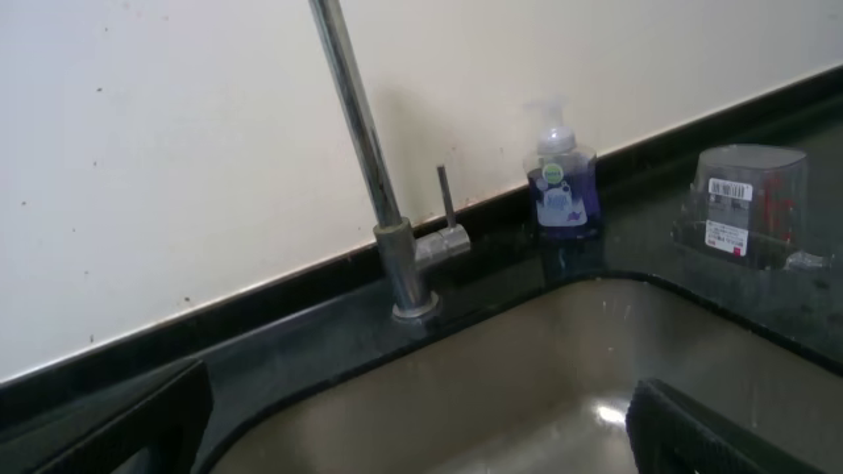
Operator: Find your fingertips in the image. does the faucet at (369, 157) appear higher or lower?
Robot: higher
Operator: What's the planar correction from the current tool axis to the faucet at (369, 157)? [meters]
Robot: 0.052 left, 0.044 down
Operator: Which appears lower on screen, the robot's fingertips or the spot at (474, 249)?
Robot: the robot's fingertips
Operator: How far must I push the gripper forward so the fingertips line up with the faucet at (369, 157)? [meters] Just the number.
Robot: 0.317
